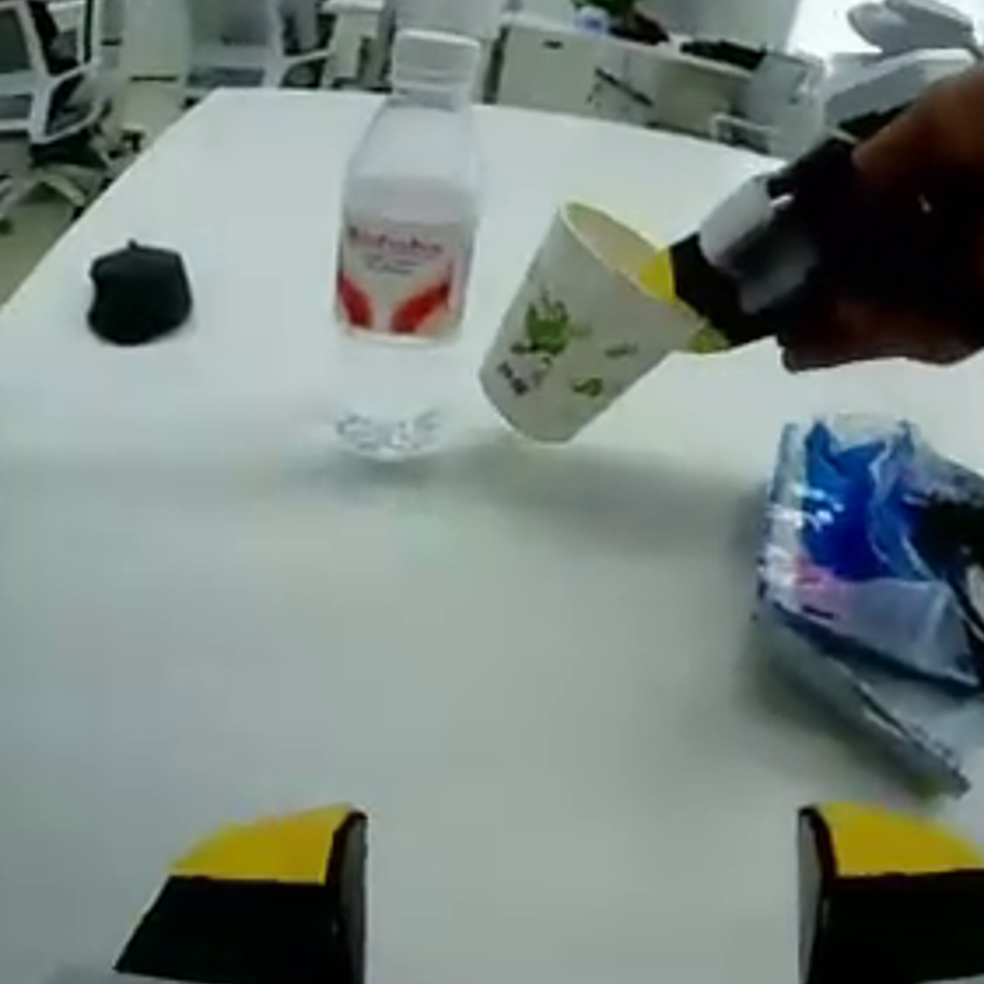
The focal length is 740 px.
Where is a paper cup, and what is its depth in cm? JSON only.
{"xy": [583, 334], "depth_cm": 28.0}
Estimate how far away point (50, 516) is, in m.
0.244
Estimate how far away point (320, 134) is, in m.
0.727
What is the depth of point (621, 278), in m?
0.260
